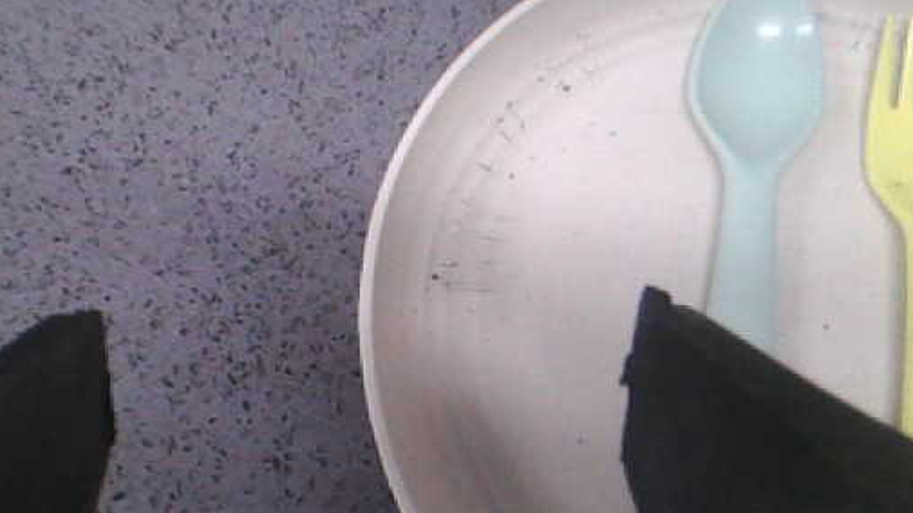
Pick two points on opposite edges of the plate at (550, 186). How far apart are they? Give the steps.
True size ≈ 13.1 cm
Edges: (366, 250), (896, 307)
Size in the image = sqrt((896 - 366)^2 + (307 - 250)^2) = 533 px
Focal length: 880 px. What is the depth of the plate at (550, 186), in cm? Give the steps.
Distance = focal length * true size / size in the image = 880 * 13.1 / 533 = 21.6 cm
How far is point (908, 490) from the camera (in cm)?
6.9
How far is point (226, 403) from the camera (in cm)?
22.7
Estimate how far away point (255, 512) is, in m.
0.217
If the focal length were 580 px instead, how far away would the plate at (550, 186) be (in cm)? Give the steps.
Distance = focal length * true size / size in the image = 580 * 13.1 / 533 = 14.3 cm
